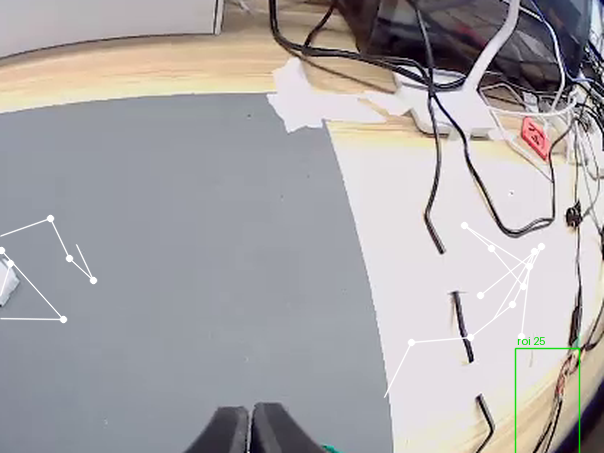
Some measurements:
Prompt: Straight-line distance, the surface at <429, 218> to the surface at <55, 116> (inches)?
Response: 12.0

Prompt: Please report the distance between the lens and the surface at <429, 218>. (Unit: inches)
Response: 11.4

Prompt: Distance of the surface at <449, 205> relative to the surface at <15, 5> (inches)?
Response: 17.5

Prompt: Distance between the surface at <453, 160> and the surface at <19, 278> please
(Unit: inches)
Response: 13.8

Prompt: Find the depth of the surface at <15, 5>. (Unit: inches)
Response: 9.7

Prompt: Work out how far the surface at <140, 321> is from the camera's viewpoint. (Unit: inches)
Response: 8.4

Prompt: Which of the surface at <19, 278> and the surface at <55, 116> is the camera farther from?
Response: surface at <55, 116>

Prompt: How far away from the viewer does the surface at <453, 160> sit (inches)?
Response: 13.0

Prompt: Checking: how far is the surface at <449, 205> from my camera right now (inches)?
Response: 11.9

